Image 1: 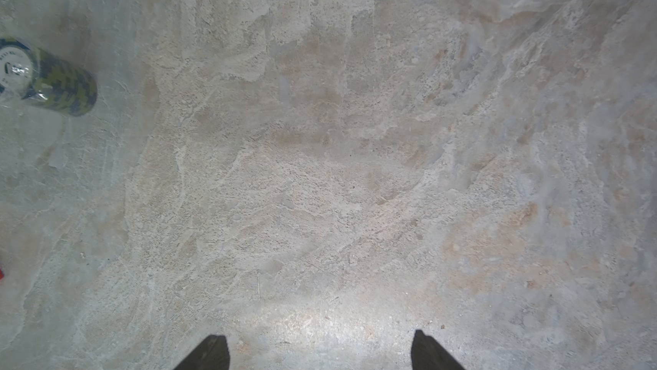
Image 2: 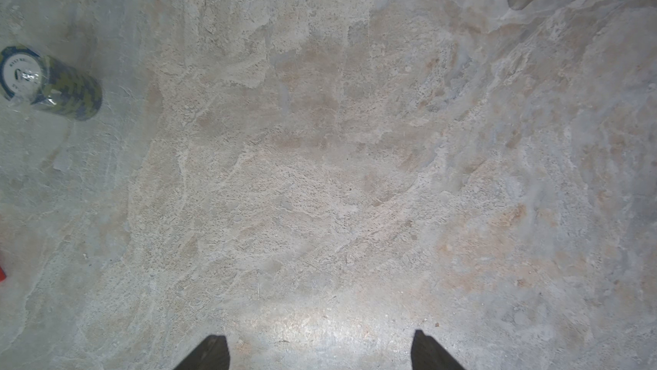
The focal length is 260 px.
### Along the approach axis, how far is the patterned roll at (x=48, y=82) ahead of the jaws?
13.0 centimeters

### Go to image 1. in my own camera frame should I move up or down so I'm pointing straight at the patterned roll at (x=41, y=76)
up

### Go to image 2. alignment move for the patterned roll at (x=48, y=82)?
left 18.9 centimeters, up 7.4 centimeters

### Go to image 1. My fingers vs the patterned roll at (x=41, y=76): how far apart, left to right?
left 18.8 centimeters

